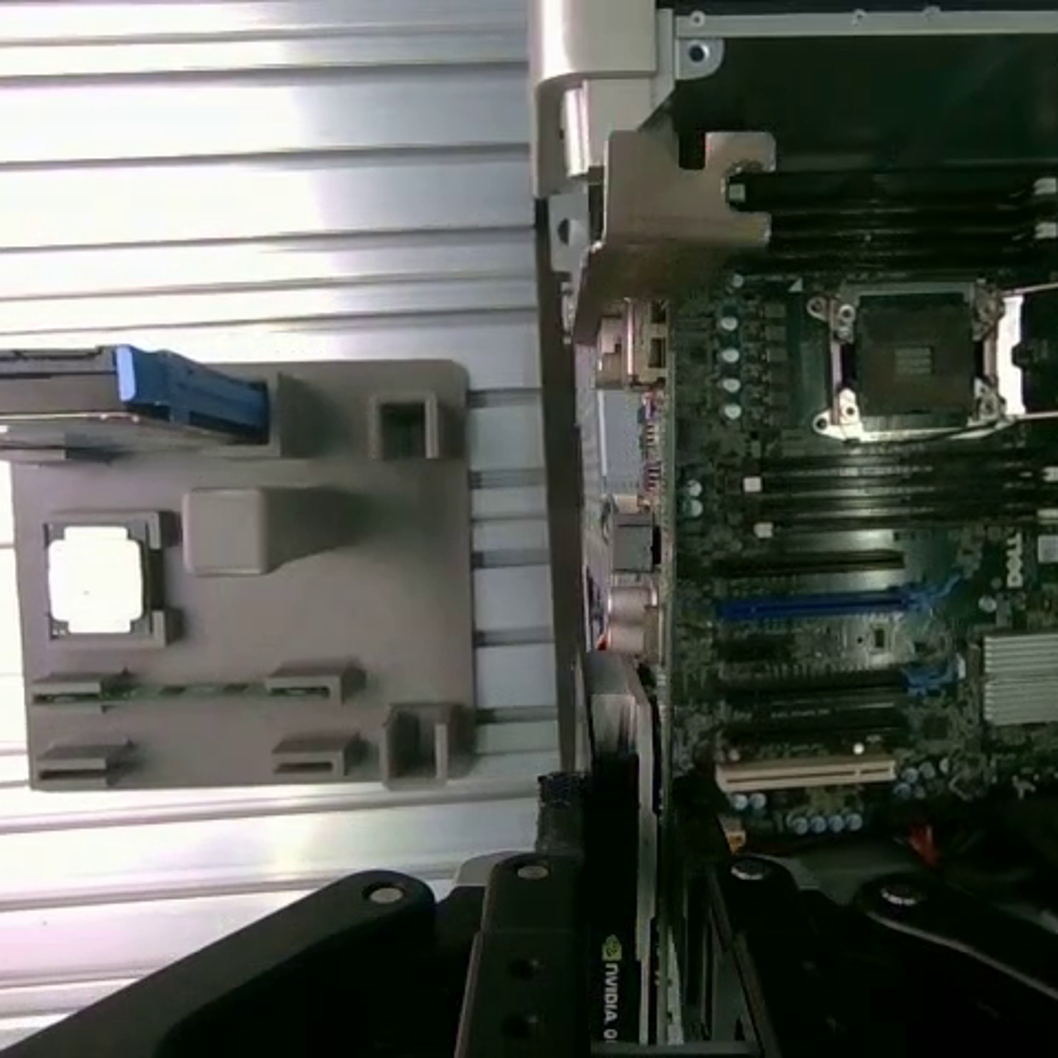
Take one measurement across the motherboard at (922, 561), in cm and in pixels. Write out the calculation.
Physical size ≈ 25.7 cm
Edge pixels: (904, 285), (939, 806)
Size in the image = √((939 - 904)² + (806 - 285)²) = 522 px
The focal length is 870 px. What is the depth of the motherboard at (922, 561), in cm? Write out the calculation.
Depth = focal length · physical size / size in the image = 870 · 25.7 / 522 = 42.8 cm
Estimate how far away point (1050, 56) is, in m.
0.30
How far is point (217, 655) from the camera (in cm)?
42.5
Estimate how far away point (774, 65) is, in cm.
28.5
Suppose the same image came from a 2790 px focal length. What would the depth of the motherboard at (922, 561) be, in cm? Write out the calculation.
Depth = focal length · physical size / size in the image = 2790 · 25.7 / 522 = 137.4 cm
